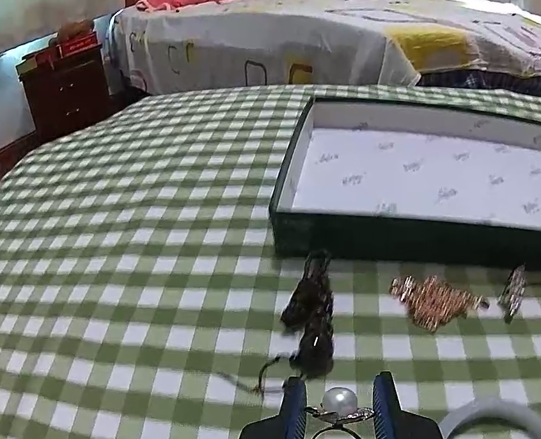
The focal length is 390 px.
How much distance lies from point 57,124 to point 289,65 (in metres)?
1.606

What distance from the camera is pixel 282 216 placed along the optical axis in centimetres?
22.8

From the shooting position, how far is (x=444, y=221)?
0.207m

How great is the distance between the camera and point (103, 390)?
18.1cm

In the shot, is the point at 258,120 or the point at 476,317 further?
the point at 258,120

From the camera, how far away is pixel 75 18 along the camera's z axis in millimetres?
1866

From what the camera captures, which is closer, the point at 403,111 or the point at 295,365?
the point at 295,365

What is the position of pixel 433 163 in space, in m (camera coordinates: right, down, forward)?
(0.145, -0.055, 0.332)

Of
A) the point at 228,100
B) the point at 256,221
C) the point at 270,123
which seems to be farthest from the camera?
the point at 228,100

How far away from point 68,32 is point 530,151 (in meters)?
2.201

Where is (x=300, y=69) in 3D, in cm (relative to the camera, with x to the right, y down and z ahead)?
(5.2, -32.2, 79.4)

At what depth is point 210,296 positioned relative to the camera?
22.8cm

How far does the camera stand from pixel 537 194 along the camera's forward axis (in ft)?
0.934

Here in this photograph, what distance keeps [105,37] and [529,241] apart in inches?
96.84

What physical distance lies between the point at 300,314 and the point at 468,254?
112 mm

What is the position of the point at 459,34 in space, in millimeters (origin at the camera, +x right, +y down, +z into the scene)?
(353, -394, 665)

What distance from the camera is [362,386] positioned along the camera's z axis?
0.168 metres

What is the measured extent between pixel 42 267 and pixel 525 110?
2.152 feet

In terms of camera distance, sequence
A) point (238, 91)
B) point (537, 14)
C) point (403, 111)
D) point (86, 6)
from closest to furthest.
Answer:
point (403, 111) → point (238, 91) → point (537, 14) → point (86, 6)

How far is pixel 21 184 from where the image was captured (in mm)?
406

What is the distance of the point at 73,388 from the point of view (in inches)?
7.18

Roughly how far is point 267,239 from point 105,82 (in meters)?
2.051

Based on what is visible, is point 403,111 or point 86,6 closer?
point 403,111
